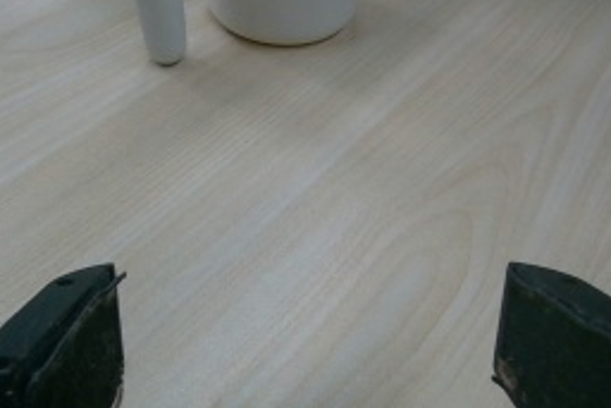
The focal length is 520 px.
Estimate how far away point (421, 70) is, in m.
0.23
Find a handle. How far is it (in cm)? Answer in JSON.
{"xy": [170, 34], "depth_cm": 20.7}
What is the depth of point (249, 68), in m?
0.22
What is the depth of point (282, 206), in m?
0.18
